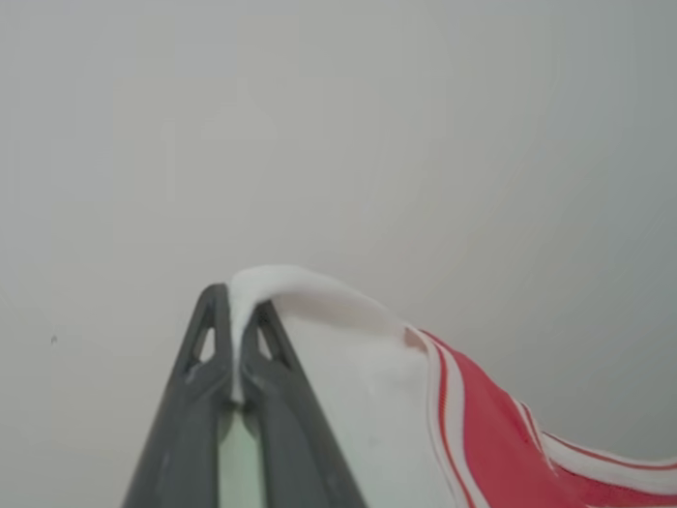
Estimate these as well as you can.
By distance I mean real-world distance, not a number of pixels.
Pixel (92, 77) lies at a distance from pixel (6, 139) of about 3.4 inches.
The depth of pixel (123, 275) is 15.1 inches.
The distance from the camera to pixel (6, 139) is 12.8 inches.
